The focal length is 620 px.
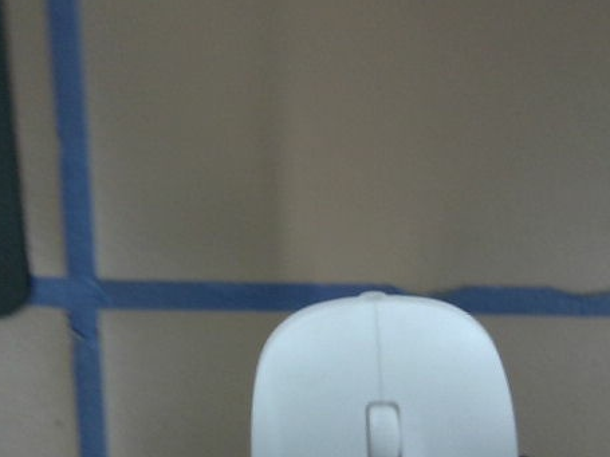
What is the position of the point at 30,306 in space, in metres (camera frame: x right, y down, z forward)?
(-0.091, 0.026, 0.210)

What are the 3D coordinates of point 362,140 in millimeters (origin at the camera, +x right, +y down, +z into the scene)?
(19, -28, 200)

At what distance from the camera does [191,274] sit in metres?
0.207

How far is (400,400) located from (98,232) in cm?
12.1

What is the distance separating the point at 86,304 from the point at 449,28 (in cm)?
14.8

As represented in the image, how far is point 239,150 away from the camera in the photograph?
20.2 cm

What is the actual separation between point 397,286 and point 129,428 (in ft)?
0.344

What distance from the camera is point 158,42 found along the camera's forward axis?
198 mm

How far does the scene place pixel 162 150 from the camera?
7.97 inches

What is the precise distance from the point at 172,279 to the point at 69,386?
5.2cm

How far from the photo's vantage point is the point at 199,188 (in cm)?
20.4

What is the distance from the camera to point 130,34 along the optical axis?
19.8 cm

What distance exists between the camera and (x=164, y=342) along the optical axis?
210mm

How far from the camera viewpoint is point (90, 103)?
201 mm

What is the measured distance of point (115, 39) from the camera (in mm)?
199

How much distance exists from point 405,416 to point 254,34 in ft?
0.414

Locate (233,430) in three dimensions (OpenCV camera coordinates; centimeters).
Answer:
(-2.5, 7.0, 21.4)

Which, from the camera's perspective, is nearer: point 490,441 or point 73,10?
point 490,441

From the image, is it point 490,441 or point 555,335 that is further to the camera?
point 555,335

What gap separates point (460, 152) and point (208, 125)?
81 millimetres

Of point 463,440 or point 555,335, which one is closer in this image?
point 463,440
